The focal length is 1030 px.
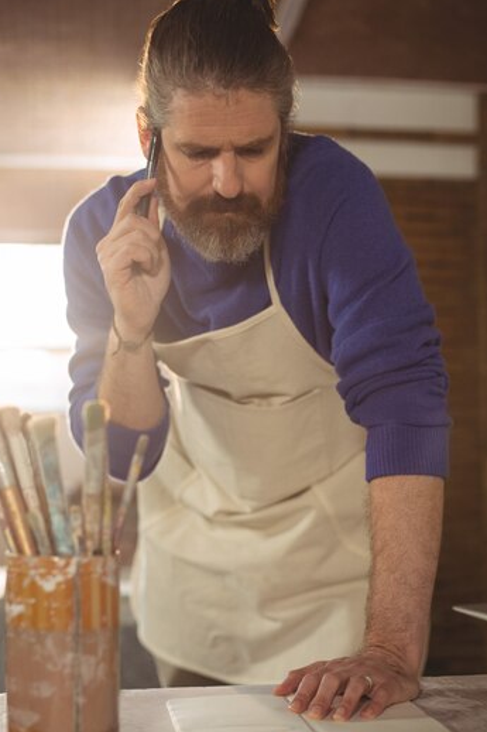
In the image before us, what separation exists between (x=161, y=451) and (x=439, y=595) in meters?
1.96

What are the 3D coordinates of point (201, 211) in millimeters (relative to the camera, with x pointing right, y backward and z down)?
(-58, -1409, -211)

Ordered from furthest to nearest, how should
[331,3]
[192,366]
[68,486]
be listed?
1. [68,486]
2. [331,3]
3. [192,366]

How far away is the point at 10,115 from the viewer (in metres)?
2.14

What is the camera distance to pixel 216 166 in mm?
1359

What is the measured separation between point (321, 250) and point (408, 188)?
205cm

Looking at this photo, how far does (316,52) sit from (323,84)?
1022mm

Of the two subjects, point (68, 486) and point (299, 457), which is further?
point (68, 486)

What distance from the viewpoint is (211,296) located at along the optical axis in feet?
5.12

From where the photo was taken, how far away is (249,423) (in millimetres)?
1643

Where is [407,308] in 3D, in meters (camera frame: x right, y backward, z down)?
(0.21, -1.33, -0.07)

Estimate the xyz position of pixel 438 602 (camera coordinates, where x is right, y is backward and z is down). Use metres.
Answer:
(0.62, -3.28, 0.76)

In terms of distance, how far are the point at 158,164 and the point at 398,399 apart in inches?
19.7

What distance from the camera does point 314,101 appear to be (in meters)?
3.32

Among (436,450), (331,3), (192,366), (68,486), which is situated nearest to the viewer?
(436,450)

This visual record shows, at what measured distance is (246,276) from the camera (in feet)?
5.00

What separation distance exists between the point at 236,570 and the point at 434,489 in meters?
0.53

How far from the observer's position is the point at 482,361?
339 cm

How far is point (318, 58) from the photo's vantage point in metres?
2.40

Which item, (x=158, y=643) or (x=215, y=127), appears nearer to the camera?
(x=215, y=127)

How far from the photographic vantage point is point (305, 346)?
155cm

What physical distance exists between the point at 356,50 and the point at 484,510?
1.70 meters
